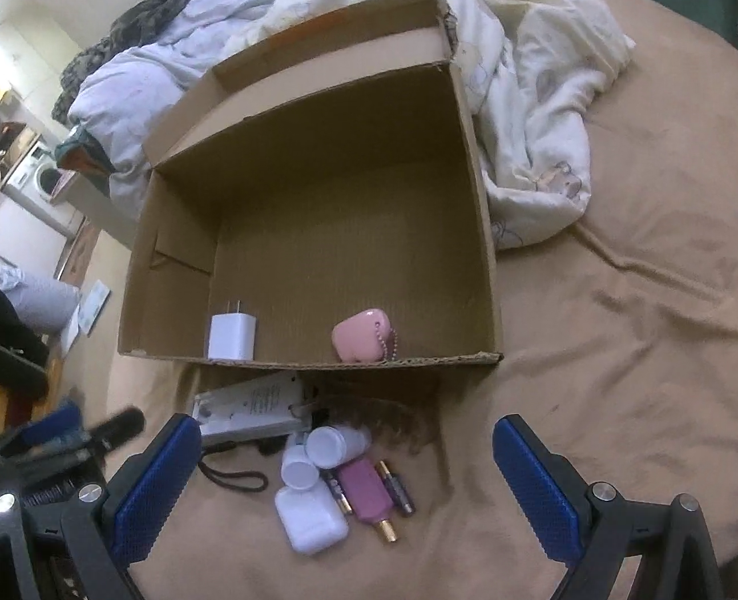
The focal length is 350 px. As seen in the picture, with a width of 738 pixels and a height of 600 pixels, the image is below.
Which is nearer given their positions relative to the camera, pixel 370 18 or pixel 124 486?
pixel 124 486

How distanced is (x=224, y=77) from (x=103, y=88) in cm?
30.8

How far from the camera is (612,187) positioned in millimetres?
246

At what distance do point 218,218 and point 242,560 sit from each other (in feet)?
1.122

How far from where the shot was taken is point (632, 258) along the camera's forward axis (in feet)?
0.710

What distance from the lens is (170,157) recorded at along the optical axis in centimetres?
26.8

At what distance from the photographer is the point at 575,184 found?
9.49 inches

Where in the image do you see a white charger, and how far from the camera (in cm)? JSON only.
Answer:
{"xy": [233, 338], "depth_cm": 28.7}

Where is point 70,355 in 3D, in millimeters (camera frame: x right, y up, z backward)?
(-1513, -263, -1292)

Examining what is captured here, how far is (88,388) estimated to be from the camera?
3.633ft

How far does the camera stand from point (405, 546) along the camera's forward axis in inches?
7.18

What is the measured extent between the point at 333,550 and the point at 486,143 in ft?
1.127

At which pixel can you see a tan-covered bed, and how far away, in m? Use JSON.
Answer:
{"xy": [638, 334], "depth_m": 0.191}

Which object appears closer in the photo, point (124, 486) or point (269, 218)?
point (124, 486)

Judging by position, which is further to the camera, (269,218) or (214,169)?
(269,218)

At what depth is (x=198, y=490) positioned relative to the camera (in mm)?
247

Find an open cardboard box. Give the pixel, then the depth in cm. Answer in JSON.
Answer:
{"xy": [484, 242], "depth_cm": 15.6}

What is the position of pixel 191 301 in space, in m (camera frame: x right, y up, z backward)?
(-0.176, 0.000, -0.319)

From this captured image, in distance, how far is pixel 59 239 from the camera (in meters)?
1.951

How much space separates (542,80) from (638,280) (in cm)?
23.1
